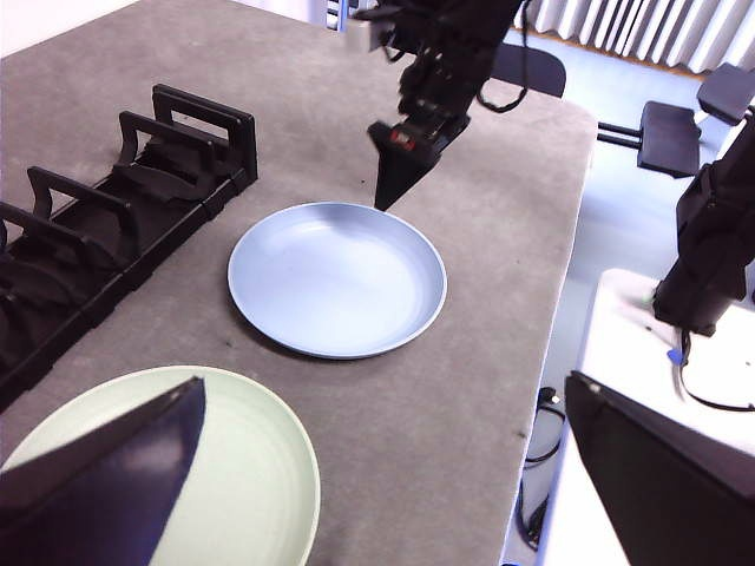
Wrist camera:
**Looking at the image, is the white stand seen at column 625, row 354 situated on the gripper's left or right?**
Right

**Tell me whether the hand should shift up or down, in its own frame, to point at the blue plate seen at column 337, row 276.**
Down

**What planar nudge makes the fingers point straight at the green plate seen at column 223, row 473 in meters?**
Left 0.114 m; down 0.183 m

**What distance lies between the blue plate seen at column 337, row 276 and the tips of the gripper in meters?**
0.401 m

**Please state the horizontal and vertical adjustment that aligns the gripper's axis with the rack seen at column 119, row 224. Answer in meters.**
Left 0.229 m; down 0.043 m

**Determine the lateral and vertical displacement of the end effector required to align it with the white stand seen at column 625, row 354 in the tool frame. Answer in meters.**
Right 0.219 m; down 0.163 m

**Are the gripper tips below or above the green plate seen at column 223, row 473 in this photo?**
Above

